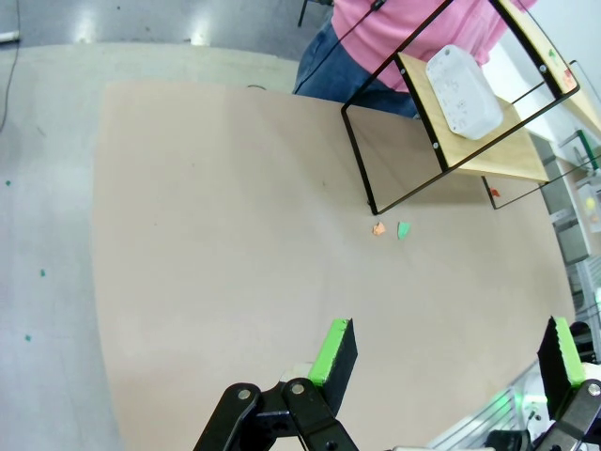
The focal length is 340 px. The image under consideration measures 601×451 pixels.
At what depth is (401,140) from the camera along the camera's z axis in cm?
66.0

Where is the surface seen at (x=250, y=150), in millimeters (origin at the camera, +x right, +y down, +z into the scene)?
(-85, -138, 490)

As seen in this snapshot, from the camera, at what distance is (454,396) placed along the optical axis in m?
0.52

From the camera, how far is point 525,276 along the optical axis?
2.388 ft

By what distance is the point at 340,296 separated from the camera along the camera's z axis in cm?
49.0

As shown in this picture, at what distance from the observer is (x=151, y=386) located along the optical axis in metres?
0.31

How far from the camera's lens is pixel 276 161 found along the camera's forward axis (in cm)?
50.8

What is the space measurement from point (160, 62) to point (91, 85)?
33.5 centimetres

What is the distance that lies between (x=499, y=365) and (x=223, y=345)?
1.798ft

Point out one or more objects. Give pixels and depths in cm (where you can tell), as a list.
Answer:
- black-framed wooden shelf (507,155)
- beige tabletop (235,235): 44.3 cm

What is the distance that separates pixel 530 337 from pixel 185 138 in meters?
0.83

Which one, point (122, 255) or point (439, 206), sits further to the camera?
point (439, 206)

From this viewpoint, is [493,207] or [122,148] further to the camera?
[493,207]

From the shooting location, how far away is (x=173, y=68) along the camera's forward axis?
4.222ft

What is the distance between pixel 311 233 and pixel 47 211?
92.4 cm

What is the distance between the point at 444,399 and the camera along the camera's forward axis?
1.660 feet

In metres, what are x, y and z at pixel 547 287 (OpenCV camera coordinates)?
(0.663, 0.124, 0.771)

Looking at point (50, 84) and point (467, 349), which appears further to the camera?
point (50, 84)
